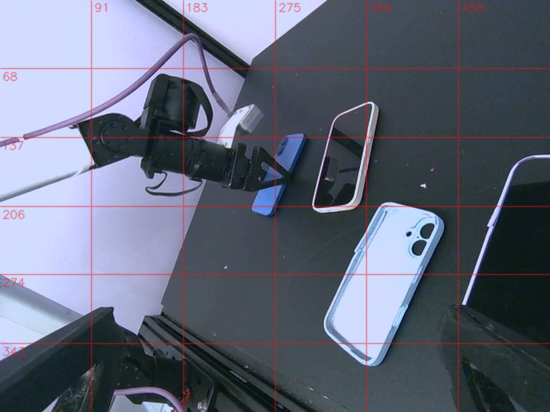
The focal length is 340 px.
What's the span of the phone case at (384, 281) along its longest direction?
About 153 mm
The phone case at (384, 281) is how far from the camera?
About 325 mm
